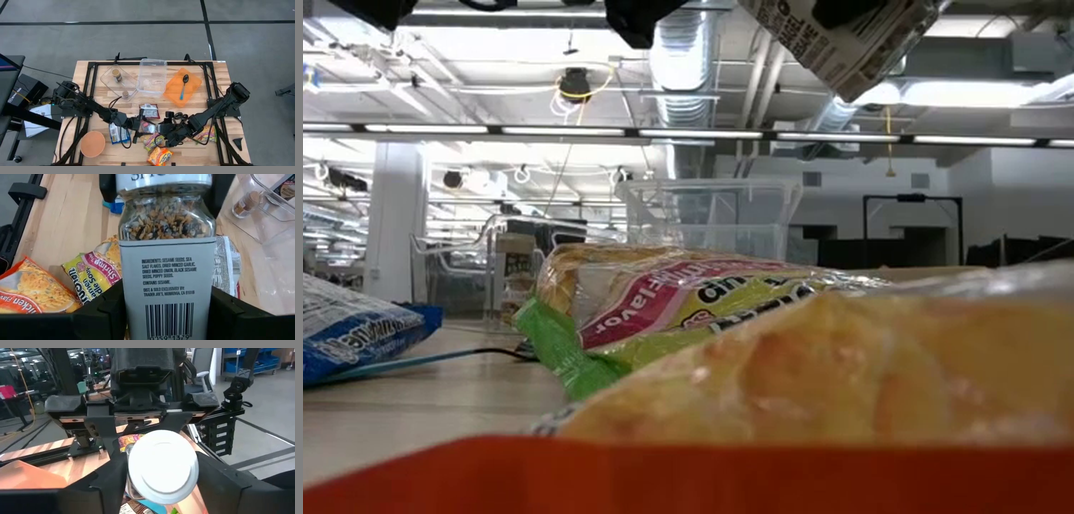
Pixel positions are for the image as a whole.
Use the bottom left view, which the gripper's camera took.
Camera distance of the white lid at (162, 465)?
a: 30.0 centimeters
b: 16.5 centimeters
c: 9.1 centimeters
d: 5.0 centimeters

c

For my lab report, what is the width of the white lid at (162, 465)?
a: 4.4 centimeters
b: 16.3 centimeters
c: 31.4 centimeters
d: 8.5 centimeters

a

